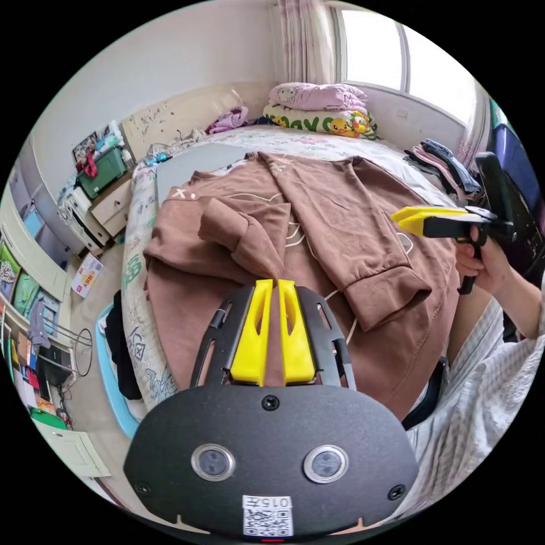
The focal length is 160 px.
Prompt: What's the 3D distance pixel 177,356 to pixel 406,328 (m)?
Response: Around 0.311 m

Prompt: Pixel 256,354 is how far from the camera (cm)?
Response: Around 6.9 cm

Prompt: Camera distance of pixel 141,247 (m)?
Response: Around 0.343 m

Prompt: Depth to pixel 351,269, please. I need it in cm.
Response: Around 22.3 cm

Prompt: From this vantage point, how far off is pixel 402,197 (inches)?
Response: Around 12.8 in

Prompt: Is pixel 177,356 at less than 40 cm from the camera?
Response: Yes

